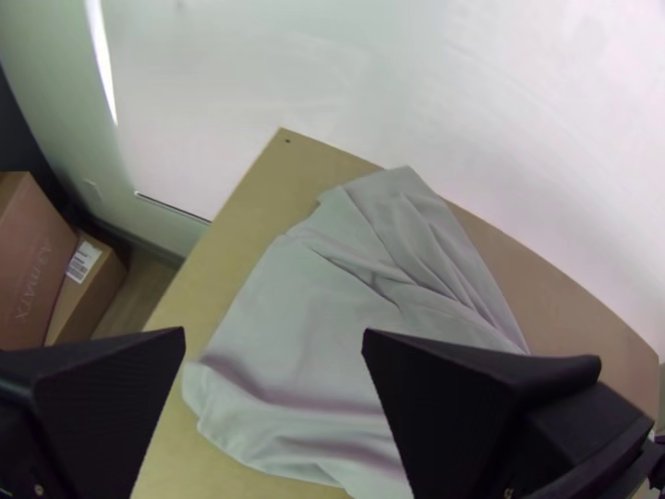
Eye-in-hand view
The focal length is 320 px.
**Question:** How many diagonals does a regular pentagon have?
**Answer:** A regular pentagon has five diagonals.

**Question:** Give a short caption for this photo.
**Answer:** Gripper above a rumpled grey cloth

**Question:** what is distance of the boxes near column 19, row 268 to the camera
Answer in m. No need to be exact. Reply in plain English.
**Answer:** By my estimate, the boxes near column 19, row 268 are 0.59 metres from the camera.

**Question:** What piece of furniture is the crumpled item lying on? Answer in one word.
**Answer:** Table

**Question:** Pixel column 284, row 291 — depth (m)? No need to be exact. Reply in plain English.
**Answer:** The depth of pixel column 284, row 291 is 0.34 metres.

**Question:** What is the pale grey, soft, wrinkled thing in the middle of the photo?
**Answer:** A crumpled piece of fabric

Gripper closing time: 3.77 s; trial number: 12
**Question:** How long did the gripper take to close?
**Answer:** The gripper took 3.77 s to close.

